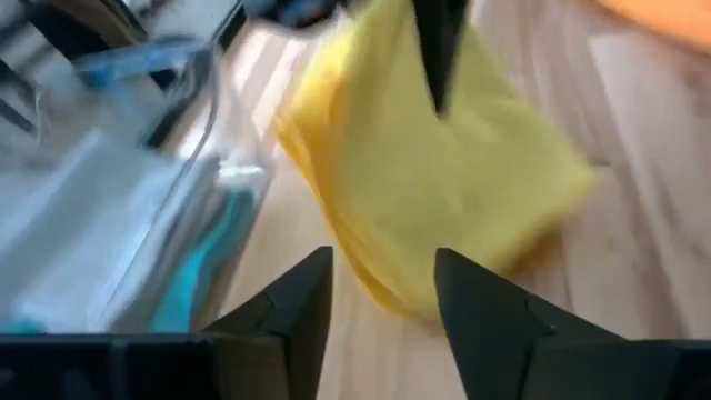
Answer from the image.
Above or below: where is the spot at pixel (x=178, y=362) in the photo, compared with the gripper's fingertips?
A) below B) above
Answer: A
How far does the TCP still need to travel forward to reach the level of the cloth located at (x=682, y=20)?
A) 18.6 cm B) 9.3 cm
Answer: A
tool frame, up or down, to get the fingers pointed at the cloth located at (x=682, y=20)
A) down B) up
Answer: B
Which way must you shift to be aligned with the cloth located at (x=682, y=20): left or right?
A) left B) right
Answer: B
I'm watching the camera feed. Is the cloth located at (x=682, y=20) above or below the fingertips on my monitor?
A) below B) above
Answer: B
